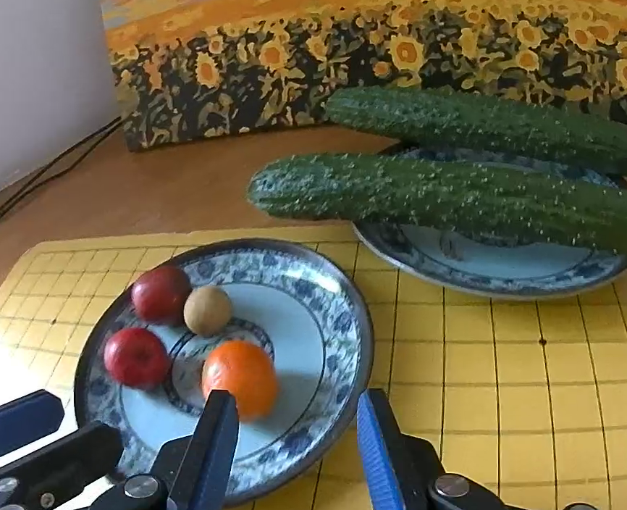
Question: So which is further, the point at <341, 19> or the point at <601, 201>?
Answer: The point at <341, 19>

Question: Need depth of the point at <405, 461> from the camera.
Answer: 83 millimeters

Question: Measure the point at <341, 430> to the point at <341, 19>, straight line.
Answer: 311 millimeters

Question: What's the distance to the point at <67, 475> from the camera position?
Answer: 106 millimeters

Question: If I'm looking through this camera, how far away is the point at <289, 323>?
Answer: 214 millimeters

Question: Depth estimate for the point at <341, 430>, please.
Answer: 156 millimeters

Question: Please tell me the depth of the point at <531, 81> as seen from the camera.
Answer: 316 millimeters

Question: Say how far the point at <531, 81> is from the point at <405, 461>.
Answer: 339 millimeters

